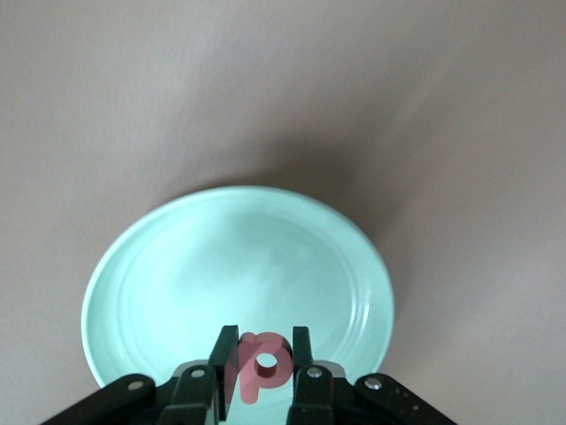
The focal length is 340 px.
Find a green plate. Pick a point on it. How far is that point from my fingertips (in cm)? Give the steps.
Where the fingertips would meet: pixel (264, 346), depth ~ 16.4 cm
Green plate: pixel (260, 260), depth ~ 22.7 cm
Ahead = object depth - fingertip depth = 22.7 - 16.4 = 6.3 cm
Right of the fingertips ~ -0.6 cm
Down from the fingertips ~ -3.3 cm
Straight-line distance = sqrt(ahead**2 + right**2 + down**2) = sqrt(6.3**2 + (-0.6)**2 + (-3.3)**2) = 7.1 cm
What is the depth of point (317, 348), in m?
0.25
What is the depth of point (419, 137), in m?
0.22
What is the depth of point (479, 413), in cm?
30.5
